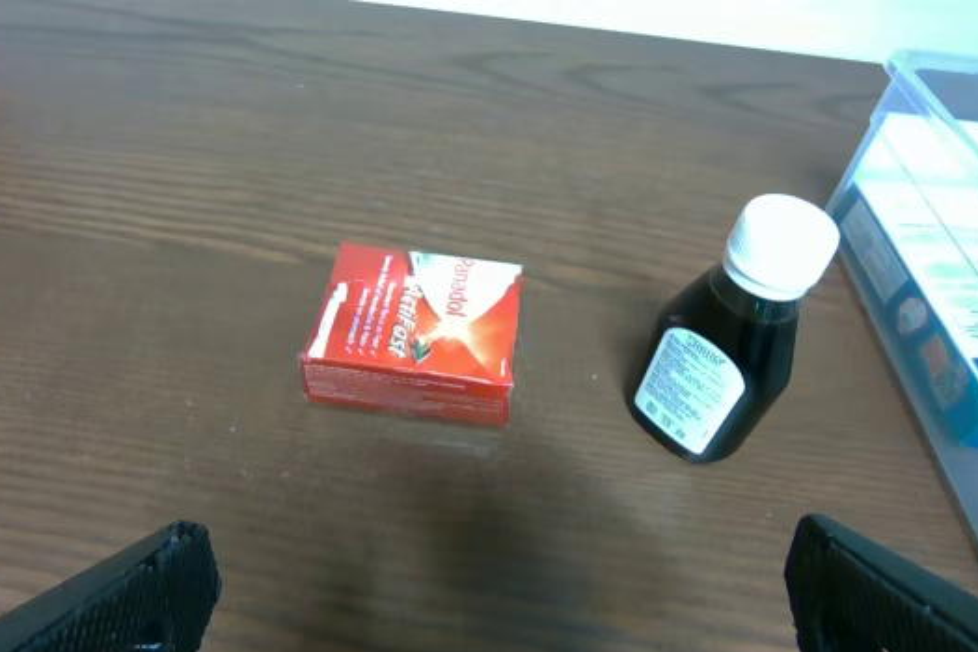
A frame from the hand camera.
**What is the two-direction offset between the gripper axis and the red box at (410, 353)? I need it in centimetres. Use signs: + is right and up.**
(-3.0, -4.0)

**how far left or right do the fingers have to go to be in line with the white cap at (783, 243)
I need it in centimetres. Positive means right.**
9.0

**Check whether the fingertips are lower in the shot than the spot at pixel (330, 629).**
no

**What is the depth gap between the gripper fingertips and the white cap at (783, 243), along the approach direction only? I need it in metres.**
0.106

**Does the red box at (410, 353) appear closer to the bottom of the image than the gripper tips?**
no

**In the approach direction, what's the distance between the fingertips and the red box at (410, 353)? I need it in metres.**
0.144

